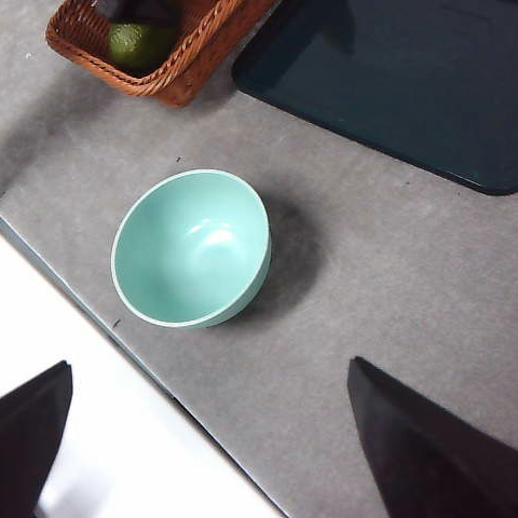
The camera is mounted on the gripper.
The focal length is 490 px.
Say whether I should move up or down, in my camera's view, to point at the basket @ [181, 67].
up
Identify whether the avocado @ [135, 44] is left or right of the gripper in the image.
left
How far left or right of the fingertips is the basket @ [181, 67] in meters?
left: 0.024
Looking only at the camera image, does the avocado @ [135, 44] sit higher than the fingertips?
yes
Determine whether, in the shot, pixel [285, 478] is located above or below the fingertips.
below
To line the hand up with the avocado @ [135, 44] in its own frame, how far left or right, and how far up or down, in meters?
left: 0.070, then up: 0.092
